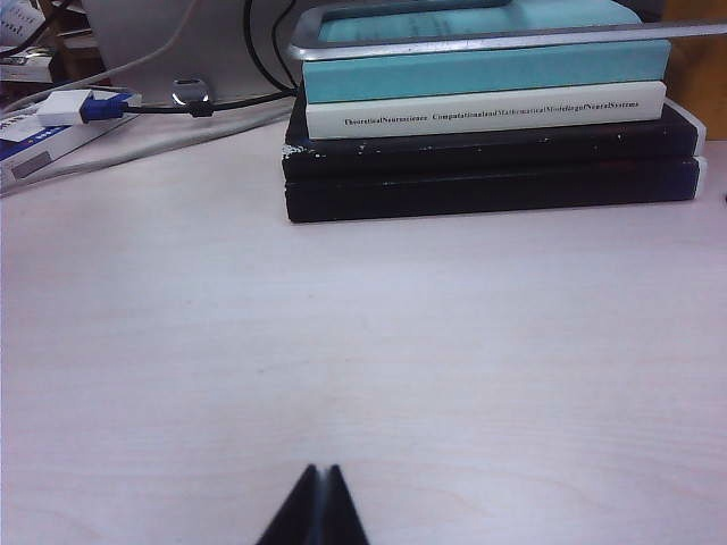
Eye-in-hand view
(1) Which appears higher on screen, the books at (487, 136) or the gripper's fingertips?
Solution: The books at (487, 136)
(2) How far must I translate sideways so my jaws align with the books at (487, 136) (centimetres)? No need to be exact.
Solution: Right by 9 centimetres
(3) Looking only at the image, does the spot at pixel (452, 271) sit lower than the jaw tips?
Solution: No
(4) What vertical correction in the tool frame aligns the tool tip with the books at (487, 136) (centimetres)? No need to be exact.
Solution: Down by 3 centimetres
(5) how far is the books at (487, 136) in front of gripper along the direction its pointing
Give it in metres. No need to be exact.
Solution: 0.30 metres
